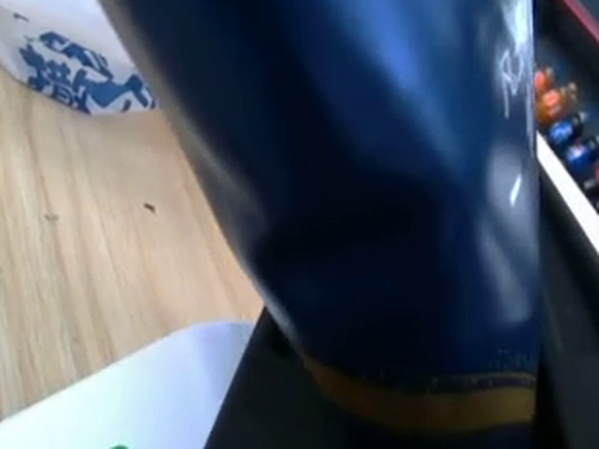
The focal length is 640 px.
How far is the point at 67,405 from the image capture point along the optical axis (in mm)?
128

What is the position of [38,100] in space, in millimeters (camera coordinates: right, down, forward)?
(-94, -46, 242)

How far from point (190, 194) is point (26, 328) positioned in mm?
140

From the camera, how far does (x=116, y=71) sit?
0.253 m

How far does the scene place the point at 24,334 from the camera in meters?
0.173

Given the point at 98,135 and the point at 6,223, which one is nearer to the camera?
the point at 6,223

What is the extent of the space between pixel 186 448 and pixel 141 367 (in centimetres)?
1.9

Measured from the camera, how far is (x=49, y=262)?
19.7 cm

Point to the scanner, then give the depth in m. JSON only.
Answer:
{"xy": [119, 448], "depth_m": 0.121}

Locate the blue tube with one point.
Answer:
(342,92)

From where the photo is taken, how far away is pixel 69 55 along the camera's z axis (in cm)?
23.6

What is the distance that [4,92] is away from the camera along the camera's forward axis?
0.747ft

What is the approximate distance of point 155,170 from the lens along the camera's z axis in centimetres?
29.2

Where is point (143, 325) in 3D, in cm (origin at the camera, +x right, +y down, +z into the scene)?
(-5.0, 3.3, 21.7)

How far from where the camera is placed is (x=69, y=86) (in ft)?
0.825

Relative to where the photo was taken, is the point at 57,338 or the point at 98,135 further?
the point at 98,135

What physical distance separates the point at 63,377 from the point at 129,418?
61mm
